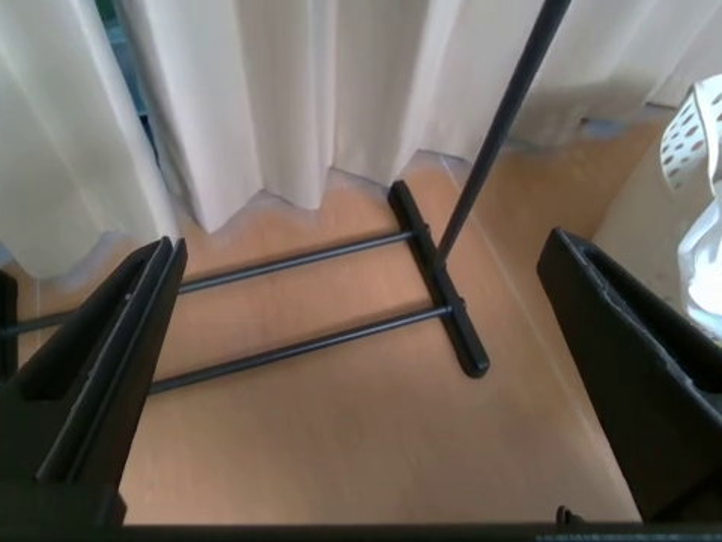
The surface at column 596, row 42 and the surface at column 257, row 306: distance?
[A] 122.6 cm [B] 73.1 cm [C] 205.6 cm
[B]
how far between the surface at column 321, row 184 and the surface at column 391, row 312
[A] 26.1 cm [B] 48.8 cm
[A]
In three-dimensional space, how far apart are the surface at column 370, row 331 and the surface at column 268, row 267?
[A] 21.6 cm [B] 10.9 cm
[A]
